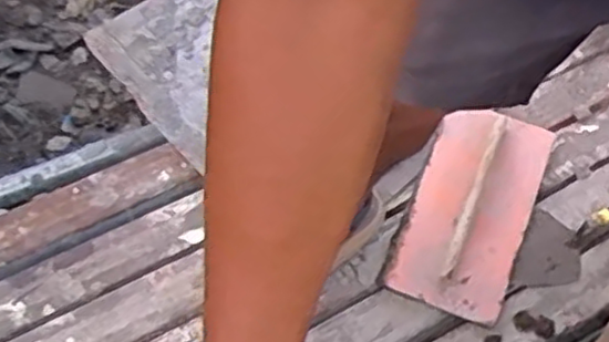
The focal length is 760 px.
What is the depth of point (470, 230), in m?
1.055
